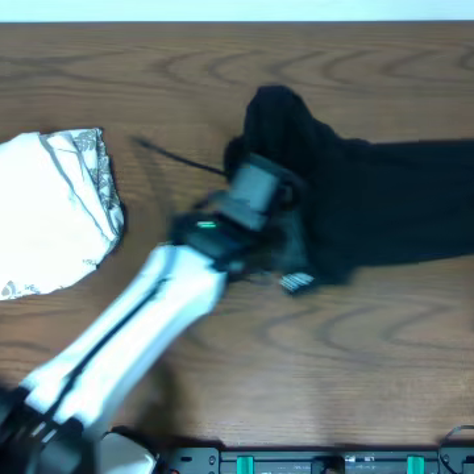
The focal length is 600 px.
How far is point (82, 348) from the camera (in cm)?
45.7
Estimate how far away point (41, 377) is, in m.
0.432
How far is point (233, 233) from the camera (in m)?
0.572
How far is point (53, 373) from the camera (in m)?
0.436
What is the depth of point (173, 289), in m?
0.512
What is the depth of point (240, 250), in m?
0.559
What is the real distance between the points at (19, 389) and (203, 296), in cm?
16.8
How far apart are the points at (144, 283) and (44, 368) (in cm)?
10.7
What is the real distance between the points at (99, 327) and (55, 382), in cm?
5.6
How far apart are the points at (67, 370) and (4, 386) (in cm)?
4.2
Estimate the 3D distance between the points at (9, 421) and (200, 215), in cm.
23.9
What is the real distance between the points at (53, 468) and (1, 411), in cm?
5.3
